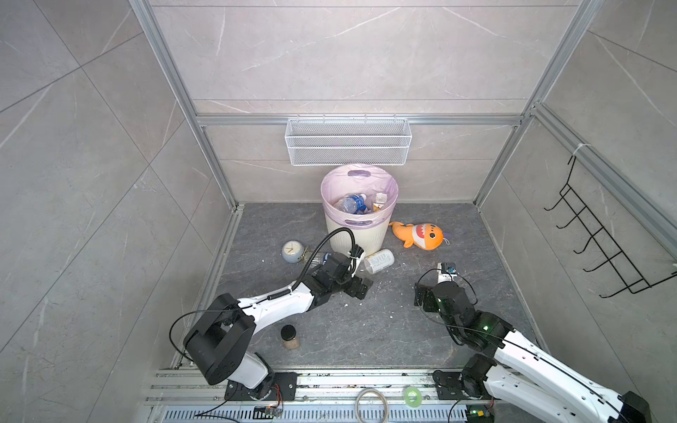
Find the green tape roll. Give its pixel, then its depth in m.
(416, 403), 0.726 m
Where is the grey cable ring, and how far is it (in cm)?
(356, 405), 71.1 cm
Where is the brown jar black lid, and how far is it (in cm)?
(290, 341), 75.1 cm
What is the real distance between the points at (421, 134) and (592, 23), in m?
0.521
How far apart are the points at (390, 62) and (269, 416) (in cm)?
111.0
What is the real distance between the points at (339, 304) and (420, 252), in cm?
39.3
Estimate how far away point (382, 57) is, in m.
0.785
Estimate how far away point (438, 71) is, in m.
0.818
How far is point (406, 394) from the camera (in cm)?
73.3
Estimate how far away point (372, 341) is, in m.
0.837
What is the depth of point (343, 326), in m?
0.869
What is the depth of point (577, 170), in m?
0.755
